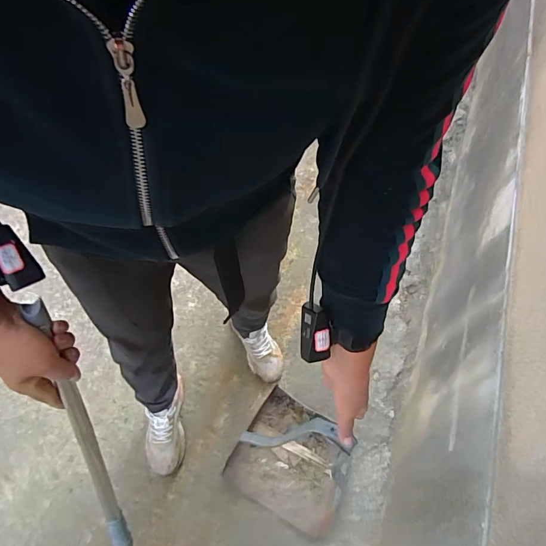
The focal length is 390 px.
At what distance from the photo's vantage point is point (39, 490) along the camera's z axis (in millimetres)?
1093

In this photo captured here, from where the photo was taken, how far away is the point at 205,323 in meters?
1.34

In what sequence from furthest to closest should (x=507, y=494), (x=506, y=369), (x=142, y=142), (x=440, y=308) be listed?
(x=440, y=308) → (x=506, y=369) → (x=507, y=494) → (x=142, y=142)

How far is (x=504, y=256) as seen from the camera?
863 millimetres

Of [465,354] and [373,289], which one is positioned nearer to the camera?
[373,289]

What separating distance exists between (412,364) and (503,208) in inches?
20.68

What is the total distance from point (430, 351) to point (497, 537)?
0.58m

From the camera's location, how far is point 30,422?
1.17 metres

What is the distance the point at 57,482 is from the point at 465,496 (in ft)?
3.34

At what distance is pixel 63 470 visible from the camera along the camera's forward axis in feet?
3.68

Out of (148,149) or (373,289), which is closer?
(148,149)

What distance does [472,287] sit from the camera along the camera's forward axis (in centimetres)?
98.5

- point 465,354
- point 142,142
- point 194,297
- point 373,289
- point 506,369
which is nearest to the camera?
point 142,142

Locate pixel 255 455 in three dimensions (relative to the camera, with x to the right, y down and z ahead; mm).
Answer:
(-51, 507, 1143)

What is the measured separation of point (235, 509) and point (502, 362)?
77.4 centimetres

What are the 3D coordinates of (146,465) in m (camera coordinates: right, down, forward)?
(-0.350, 0.527, 1.126)

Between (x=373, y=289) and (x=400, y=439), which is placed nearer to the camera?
(x=373, y=289)

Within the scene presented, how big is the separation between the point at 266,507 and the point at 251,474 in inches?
3.39

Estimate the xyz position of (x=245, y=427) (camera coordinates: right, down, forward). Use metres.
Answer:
(-0.084, 0.453, 1.200)

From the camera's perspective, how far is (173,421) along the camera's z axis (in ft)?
3.66

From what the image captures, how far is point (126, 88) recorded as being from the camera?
179mm

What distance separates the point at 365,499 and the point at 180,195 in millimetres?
1080

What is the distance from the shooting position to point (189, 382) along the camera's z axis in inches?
49.43
